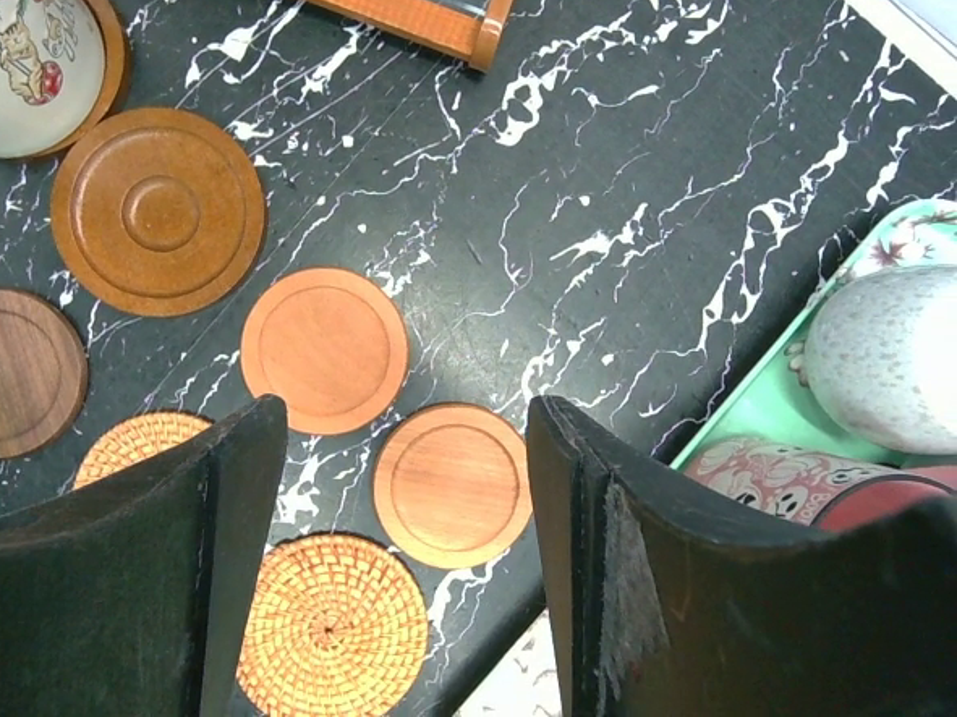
In which lateral direction, left or right, does the green-lined cup at x=12, y=46 sit relative to the gripper? Left.
Check the distance from my fingertips to the tray at x=771, y=408. Roughly 29.2 cm.
Which side of the fingers is the brown coaster at x=2, y=356 on, and how far over? 21.8 cm left.
